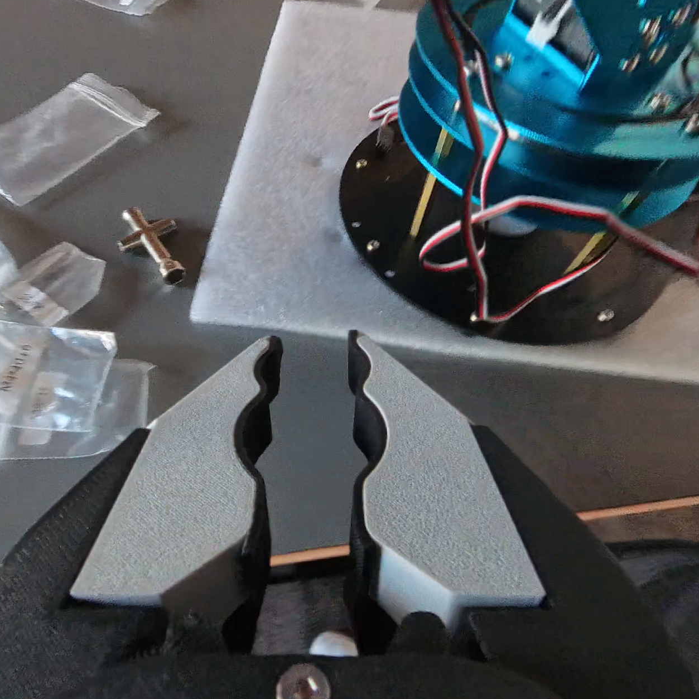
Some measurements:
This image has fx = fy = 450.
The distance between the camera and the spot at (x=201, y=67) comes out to 11.3 inches.
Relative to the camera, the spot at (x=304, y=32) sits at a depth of 12.3 inches.
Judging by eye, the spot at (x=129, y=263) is 7.9 inches from the camera.
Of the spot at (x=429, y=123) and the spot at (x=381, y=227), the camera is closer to the spot at (x=429, y=123).
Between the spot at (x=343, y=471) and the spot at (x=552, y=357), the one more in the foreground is the spot at (x=343, y=471).
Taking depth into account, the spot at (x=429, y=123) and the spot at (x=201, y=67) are 7.5 inches apart.
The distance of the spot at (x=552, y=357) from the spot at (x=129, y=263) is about 7.5 inches.
